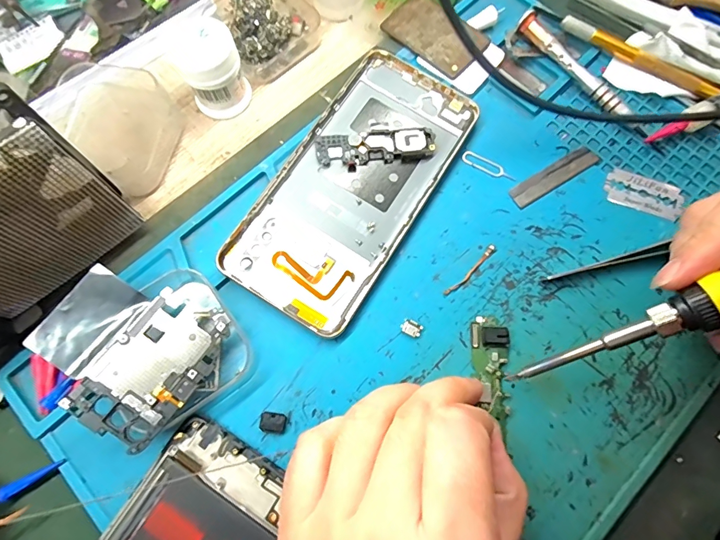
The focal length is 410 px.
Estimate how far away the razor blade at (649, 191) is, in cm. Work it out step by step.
Edges: (604, 182), (684, 207)
Actual span ≈ 4.7 cm
Apparent span = sqrt((684 - 604)^2 + (207 - 182)^2) = 84 px
Depth = focal length * actual span / apparent span = 410 * 4.7 / 84 = 22.9 cm
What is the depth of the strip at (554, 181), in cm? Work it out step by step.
Edges: (513, 201), (593, 152)
Actual span ≈ 5.3 cm
Apparent span = sqrt((593 - 513)^2 + (201 - 152)^2) = 94 px
Depth = focal length * actual span / apparent span = 410 * 5.3 / 94 = 23.1 cm
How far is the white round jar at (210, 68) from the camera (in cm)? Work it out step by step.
Edges: (188, 21), (240, 113)
Actual span ≈ 6.1 cm
Apparent span = sqrt((240 - 188)^2 + (113 - 21)^2) = 106 px
Depth = focal length * actual span / apparent span = 410 * 6.1 / 106 = 23.6 cm
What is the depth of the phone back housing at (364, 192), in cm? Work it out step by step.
Edges: (421, 72), (272, 306)
Actual span ≈ 15.4 cm
Apparent span = sqrt((421 - 272)^2 + (306 - 72)^2) = 277 px
Depth = focal length * actual span / apparent span = 410 * 15.4 / 277 = 22.8 cm
